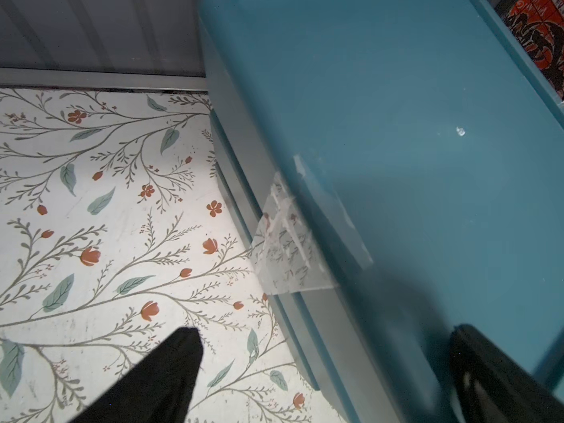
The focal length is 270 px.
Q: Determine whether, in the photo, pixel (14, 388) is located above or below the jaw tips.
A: Below.
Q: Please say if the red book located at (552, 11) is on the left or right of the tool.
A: Right.
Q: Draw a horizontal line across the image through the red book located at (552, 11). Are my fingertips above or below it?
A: Below.
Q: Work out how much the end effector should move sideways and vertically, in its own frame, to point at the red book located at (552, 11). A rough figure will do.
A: Right 26 cm, then up 11 cm.
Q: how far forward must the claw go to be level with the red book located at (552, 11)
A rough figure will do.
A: 28 cm.
